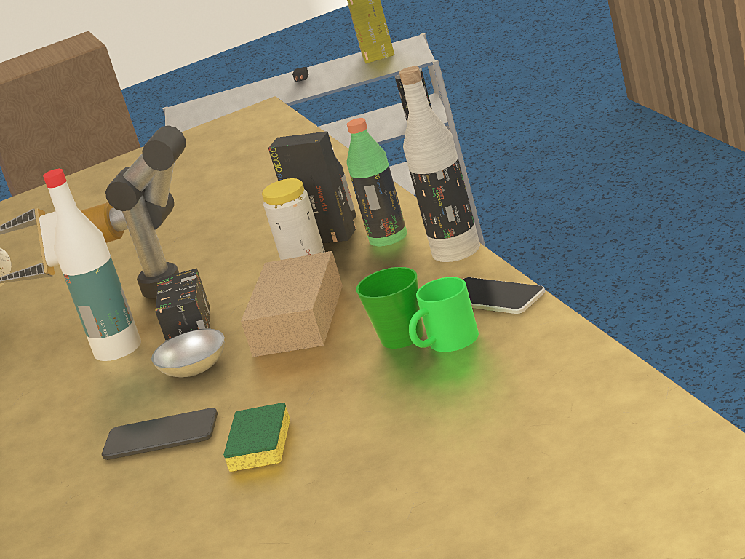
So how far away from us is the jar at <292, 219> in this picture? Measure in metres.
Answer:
2.61
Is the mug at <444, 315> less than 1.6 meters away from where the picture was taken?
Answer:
No
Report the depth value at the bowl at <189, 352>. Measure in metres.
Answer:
2.49
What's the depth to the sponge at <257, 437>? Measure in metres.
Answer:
2.18
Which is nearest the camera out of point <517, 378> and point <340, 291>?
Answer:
point <517, 378>
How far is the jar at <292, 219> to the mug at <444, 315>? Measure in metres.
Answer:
0.42
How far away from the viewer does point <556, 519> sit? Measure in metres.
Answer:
1.89
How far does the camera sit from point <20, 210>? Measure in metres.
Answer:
3.25
